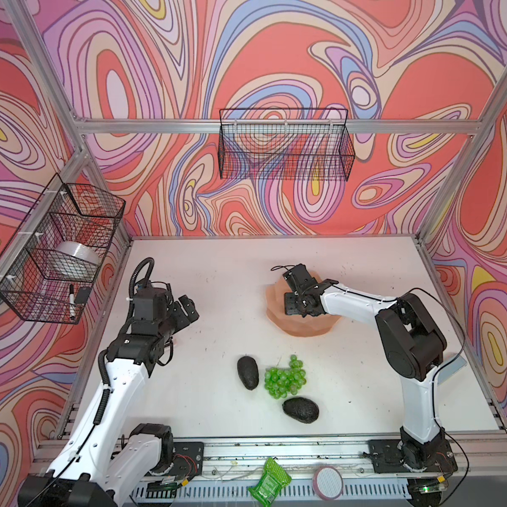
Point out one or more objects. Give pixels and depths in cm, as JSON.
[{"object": "dark avocado upright", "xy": [248, 370], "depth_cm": 84.0}, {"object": "dark avocado lying front", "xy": [303, 410], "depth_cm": 77.4}, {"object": "green fake grape bunch", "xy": [280, 383], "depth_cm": 80.5}, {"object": "round white pink disc", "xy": [328, 482], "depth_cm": 67.3}, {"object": "pink faceted fruit bowl", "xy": [298, 325], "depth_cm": 98.2}, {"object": "white tape roll", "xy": [82, 255], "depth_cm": 73.7}]
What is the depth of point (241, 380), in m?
0.84
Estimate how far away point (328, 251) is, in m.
1.21
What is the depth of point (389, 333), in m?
0.54
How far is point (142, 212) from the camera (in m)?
1.18
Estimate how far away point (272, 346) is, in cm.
94.5
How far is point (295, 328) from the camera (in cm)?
96.7
